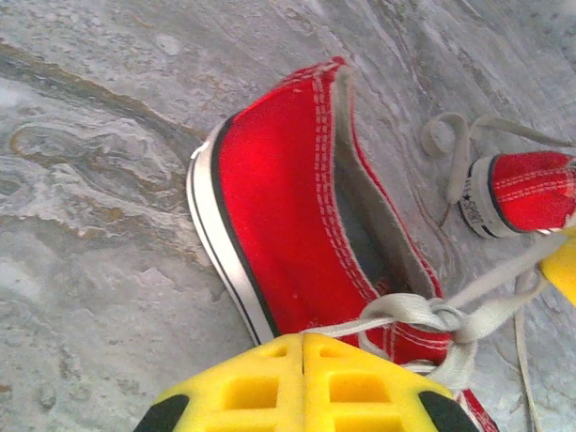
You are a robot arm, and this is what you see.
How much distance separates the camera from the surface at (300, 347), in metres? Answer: About 0.081 m
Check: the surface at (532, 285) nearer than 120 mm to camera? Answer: No
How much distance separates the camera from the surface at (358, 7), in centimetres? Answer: About 26.9 cm
